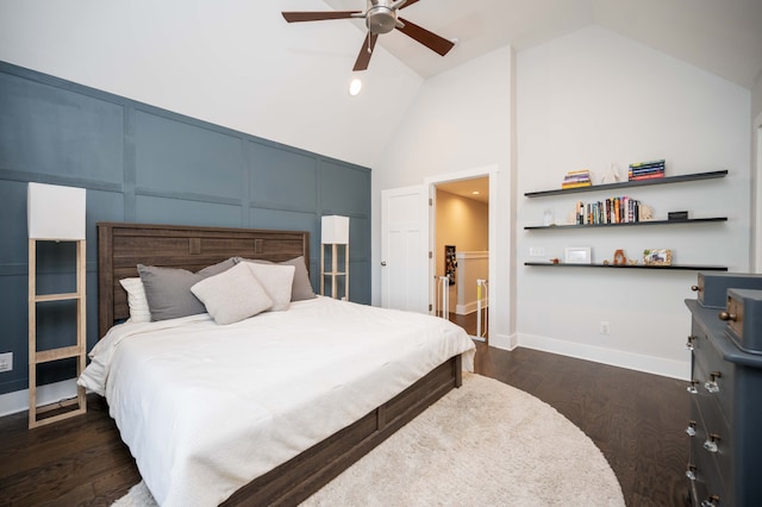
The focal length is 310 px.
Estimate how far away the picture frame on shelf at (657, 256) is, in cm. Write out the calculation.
Edges: (642, 257), (672, 257)
Real size: about 27.7 cm
Size in the image = 672 - 642 = 30 px
Depth = focal length * real size / size in the image = 310 * 27.7 / 30 = 286.2 cm
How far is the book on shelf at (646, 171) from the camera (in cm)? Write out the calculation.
Edges: (628, 171), (665, 171)
Real size: about 34.2 cm
Size in the image = 665 - 628 = 37 px
Depth = focal length * real size / size in the image = 310 * 34.2 / 37 = 286.5 cm
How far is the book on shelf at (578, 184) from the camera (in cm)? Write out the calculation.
Edges: (561, 185), (592, 184)
Real size: about 32.4 cm
Size in the image = sqrt((592 - 561)^2 + (185 - 184)^2) = 31 px
Depth = focal length * real size / size in the image = 310 * 32.4 / 31 = 324.0 cm
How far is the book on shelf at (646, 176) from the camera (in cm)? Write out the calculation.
Edges: (628, 178), (665, 175)
Real size: about 34.1 cm
Size in the image = sqrt((665 - 628)^2 + (178 - 175)^2) = 37 px
Depth = focal length * real size / size in the image = 310 * 34.1 / 37 = 285.7 cm
